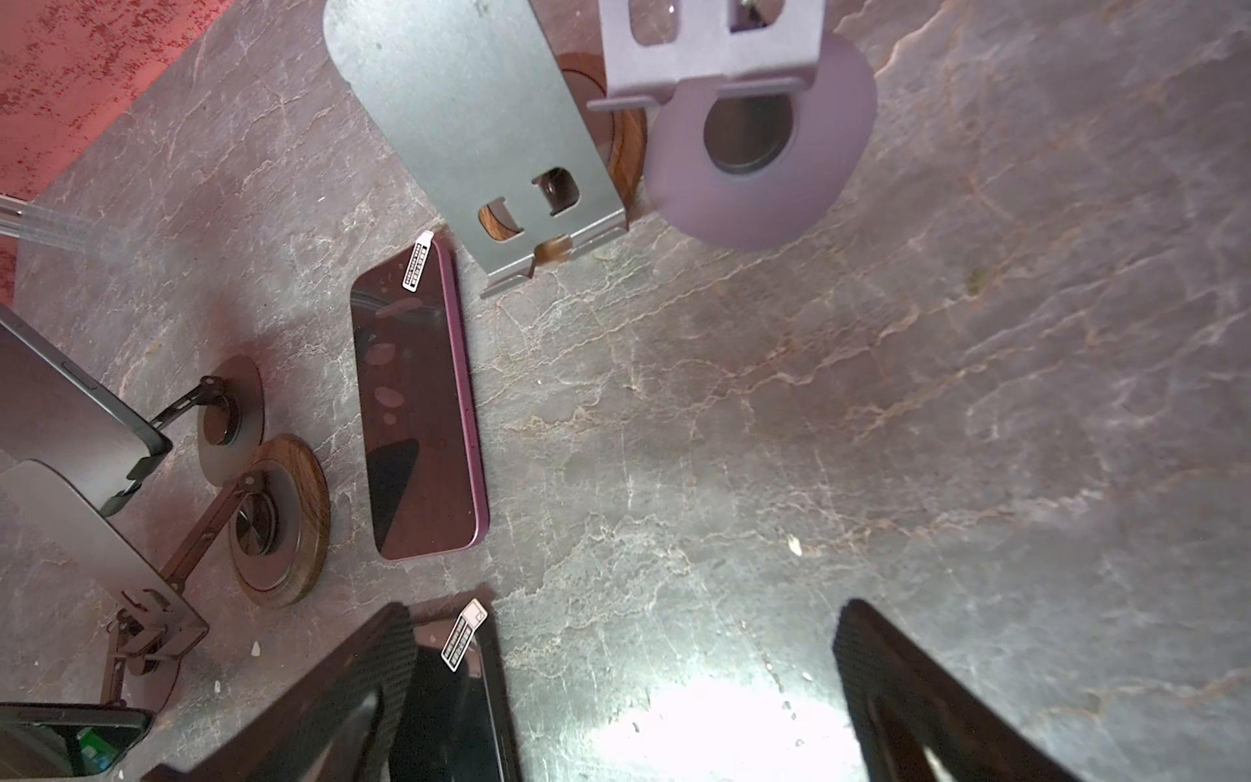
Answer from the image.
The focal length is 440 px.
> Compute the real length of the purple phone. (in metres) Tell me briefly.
Probably 0.145 meters.
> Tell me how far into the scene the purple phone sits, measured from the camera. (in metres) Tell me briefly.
0.221 meters.
